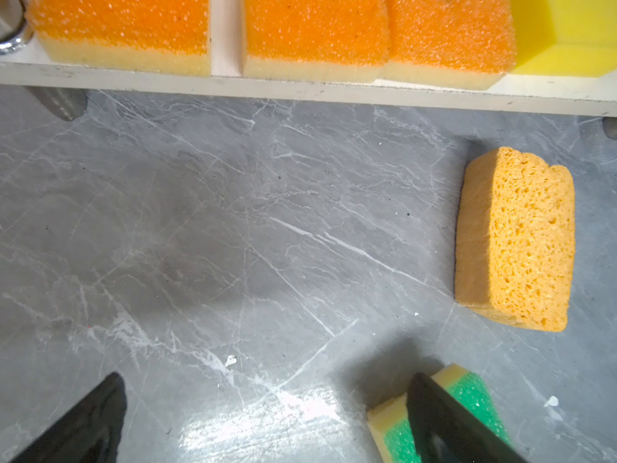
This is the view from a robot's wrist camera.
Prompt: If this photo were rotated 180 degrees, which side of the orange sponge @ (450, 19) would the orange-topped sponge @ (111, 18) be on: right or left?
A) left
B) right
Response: B)

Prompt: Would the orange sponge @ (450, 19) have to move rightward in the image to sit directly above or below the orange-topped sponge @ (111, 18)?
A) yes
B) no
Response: B)

